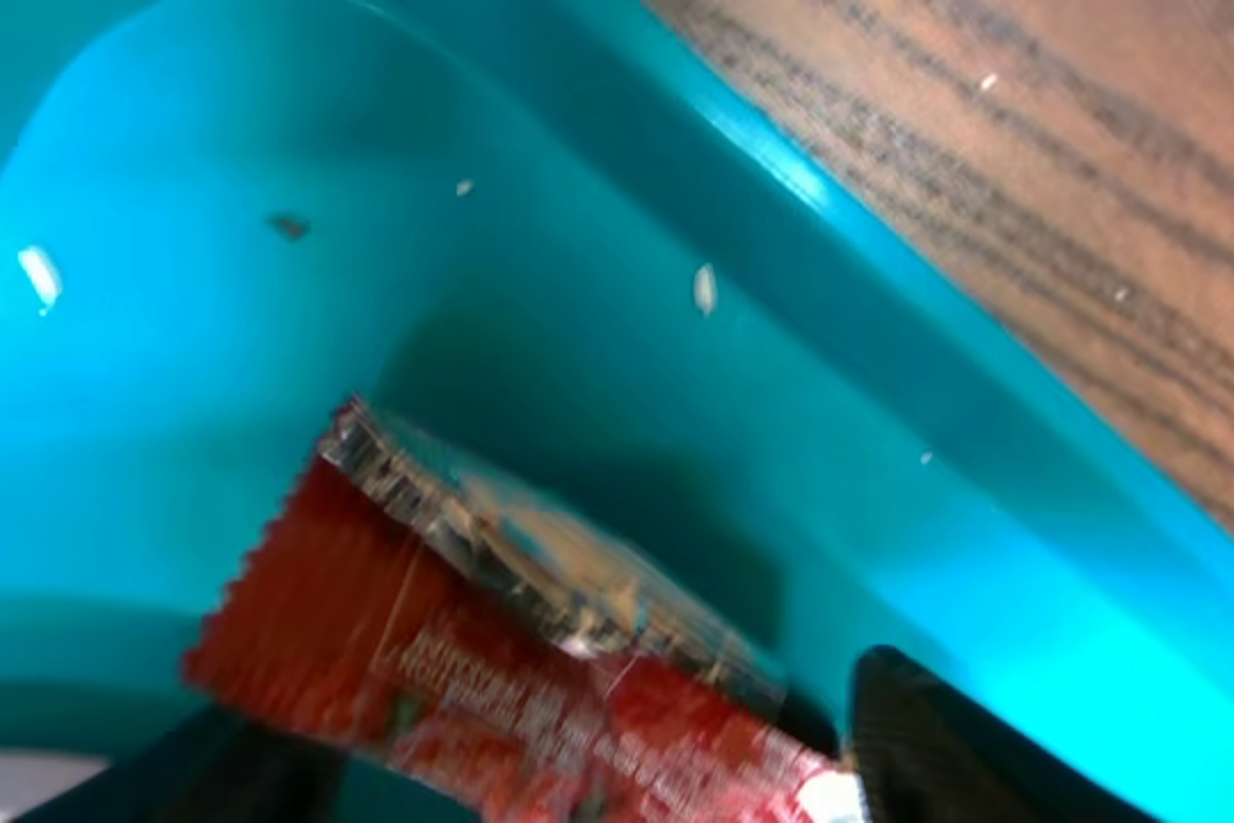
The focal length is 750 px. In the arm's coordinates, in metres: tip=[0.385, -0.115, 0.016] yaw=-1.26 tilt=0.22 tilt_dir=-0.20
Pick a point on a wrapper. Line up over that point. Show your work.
Wrapper: at (471, 645)
Where the gripper would land: (598, 677)
Gap right in the image ≈ -0.015 m
Gap up in the image ≈ 0.016 m
Image right, in the arm's axes = (cos(yaw), sin(yaw)) = (cos(-1.26), sin(-1.26)) = (0.306, -0.952)
Image up, in the arm's axes = (-sin(yaw), cos(yaw)) = (0.952, 0.306)
Move = gap right * image right + gap up * image up = -0.015 * (0.306, -0.952) + 0.016 * (0.952, 0.306) = (0.011, 0.019) m
Target = tip + move = (0.385, -0.115) + (0.011, 0.019) = (0.396, -0.096) m
Length of the move = sqrt(0.011^2 + 0.019^2) = 0.022 m
Lined up to begin with (within 0.02 m)? 0.022 >= 0.02, so no
